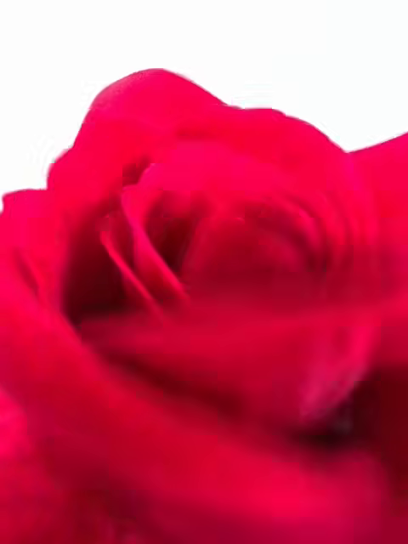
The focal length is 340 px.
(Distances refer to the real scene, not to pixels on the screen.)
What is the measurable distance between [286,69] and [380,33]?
0.103 metres

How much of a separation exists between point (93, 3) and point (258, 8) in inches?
4.06

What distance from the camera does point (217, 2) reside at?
19.3 centimetres

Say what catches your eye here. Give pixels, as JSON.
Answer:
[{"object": "red bloom", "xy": [205, 323]}]

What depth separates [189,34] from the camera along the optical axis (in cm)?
18.8

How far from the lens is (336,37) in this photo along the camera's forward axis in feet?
0.776

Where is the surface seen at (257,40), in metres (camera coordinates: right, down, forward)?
(0.036, -0.147, 0.208)

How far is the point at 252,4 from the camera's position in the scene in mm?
203

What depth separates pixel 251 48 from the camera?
0.207 meters

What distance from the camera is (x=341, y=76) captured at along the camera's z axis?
0.243m

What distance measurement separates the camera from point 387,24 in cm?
25.7

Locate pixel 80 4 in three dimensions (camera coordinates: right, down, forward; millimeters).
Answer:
(-58, -132, 162)

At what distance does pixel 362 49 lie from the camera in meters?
0.249
